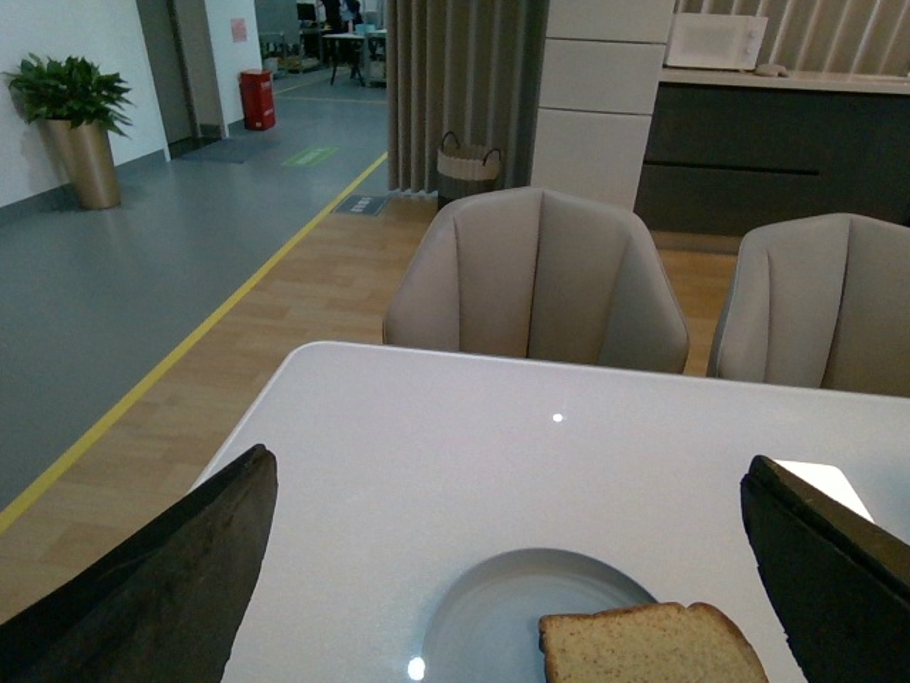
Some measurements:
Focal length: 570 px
> Specify the displacement of the fingertips to the bread, resolved along the gripper's left-right, up-down and forward-back axes. Report lengths in m. Roughly is fine. Answer in a sentence.
Using the gripper's own axes, the move from the fingertips to the bread is 0.14 meters to the right, 0.30 meters down and 0.16 meters forward.
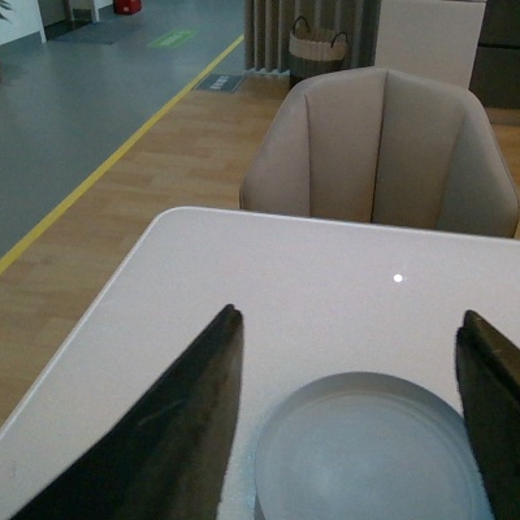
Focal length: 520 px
> Specify the displacement of the fingertips to the plate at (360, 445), resolved along the gripper's left-right, up-down and forward-back axes. Report lengths in m. Roughly is fine. Answer in a sentence.
Using the gripper's own axes, the move from the fingertips to the plate is 0.04 meters to the right, 0.34 meters down and 0.22 meters forward.
